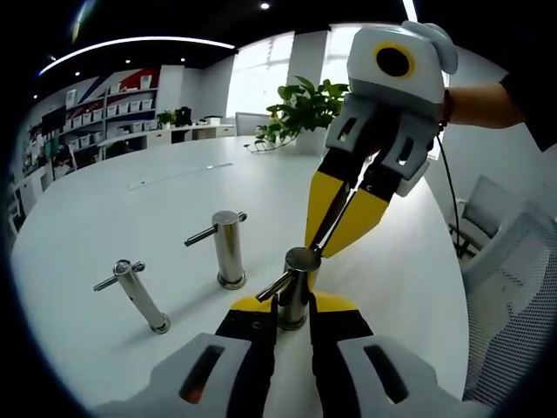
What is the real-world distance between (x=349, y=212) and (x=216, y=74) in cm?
550.8

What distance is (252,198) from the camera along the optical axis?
1.011 feet

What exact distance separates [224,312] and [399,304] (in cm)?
15.9

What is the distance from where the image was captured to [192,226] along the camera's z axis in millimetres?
211

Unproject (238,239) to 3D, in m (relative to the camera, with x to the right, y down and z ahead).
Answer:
(-0.037, 0.019, 0.128)

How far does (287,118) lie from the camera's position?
2.406ft

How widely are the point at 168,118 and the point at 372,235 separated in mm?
3506

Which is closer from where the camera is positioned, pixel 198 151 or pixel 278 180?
pixel 278 180

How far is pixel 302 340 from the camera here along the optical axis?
0.11 m

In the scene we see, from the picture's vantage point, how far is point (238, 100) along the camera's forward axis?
3.43m

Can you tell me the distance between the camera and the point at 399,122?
0.364 ft

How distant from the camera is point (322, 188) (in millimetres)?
111

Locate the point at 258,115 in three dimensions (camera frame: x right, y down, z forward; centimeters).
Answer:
(-30.7, -96.4, 163.6)

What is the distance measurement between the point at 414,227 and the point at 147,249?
41.7 centimetres

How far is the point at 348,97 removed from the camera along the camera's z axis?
12.6cm

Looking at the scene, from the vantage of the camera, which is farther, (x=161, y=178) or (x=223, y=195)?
(x=161, y=178)

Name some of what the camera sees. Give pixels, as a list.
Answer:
- cotter pin (274,287)

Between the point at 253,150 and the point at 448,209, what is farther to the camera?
the point at 448,209
